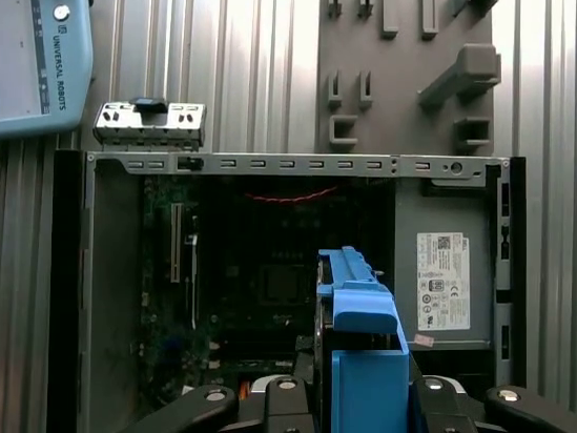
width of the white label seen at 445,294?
Probably around 42 millimetres.
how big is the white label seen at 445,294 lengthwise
I'd put the white label seen at 445,294 at 76 millimetres.
